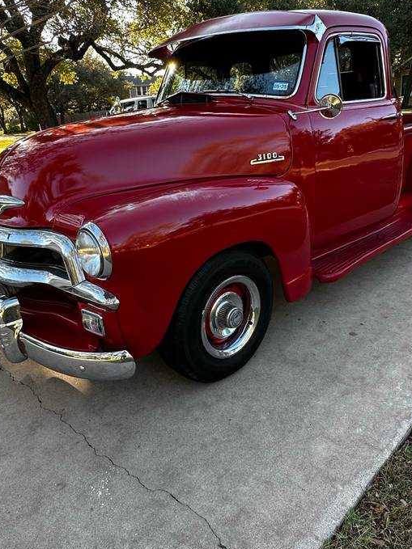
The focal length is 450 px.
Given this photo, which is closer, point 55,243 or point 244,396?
point 55,243

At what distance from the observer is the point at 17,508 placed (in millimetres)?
2008

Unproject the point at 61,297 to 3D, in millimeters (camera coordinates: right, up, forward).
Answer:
(-804, -125, 2544)

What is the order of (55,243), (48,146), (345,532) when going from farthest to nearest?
(48,146), (55,243), (345,532)

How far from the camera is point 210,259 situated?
94.7 inches

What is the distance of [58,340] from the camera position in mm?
2305

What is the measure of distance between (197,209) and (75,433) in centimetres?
135

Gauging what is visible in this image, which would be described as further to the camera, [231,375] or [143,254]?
[231,375]

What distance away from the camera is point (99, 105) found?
42726 millimetres

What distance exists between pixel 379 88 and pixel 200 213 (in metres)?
2.41

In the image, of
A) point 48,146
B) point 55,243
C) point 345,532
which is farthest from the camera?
point 48,146

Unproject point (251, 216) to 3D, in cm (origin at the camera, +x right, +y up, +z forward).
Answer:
(25, 33, 247)

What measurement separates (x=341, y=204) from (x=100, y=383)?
2148mm

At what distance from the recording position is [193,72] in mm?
3592

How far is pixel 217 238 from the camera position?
91.5 inches

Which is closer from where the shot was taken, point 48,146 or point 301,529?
point 301,529

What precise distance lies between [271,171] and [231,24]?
4.11 ft

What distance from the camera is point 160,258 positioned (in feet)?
6.95

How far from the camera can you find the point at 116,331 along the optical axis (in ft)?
6.99

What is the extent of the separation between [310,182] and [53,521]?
2.45 metres

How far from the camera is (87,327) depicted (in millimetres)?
2189

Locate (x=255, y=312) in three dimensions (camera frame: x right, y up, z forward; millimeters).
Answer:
(311, -237, 2793)

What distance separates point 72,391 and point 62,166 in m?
1.35
